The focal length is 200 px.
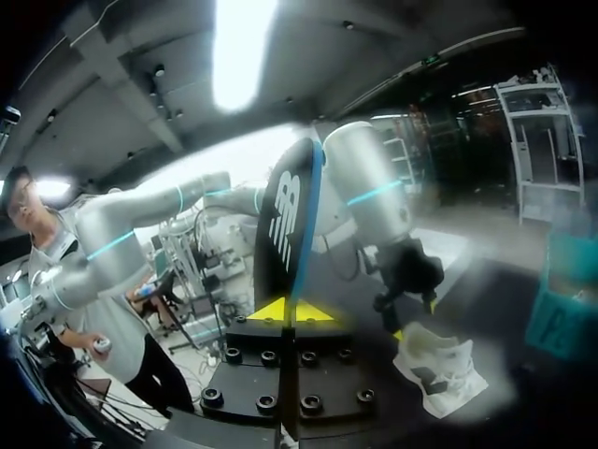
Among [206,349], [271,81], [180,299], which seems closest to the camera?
[206,349]

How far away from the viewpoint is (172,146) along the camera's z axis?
375.5cm

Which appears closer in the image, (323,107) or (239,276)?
(239,276)

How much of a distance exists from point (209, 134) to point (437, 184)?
5235 millimetres

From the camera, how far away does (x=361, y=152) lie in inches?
10.30

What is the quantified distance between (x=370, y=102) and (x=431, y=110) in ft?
5.114

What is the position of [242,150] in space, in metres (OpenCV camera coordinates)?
(-1.226, -1.865, 4.424)

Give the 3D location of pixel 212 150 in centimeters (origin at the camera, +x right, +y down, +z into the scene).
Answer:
(-194.6, -186.2, 424.1)

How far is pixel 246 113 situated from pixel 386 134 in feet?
11.362

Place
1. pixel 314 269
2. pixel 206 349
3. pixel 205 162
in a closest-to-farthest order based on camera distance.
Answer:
pixel 314 269 → pixel 206 349 → pixel 205 162

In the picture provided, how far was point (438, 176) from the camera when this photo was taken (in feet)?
9.898

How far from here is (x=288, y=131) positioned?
15.224 ft

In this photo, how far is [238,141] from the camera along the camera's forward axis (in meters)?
4.363

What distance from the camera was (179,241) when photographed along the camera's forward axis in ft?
5.982

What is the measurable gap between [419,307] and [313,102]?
17.438 ft

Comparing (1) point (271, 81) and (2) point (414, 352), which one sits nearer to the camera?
(2) point (414, 352)

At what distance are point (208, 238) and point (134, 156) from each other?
128.71 inches

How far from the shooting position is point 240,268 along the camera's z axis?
3592 millimetres

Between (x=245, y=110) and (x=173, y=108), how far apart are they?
1873 millimetres

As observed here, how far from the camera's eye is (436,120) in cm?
319.5

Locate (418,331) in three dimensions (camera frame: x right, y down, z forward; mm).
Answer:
(256, 213, 301)

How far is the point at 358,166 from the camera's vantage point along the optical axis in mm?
265

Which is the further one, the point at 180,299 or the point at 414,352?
the point at 180,299
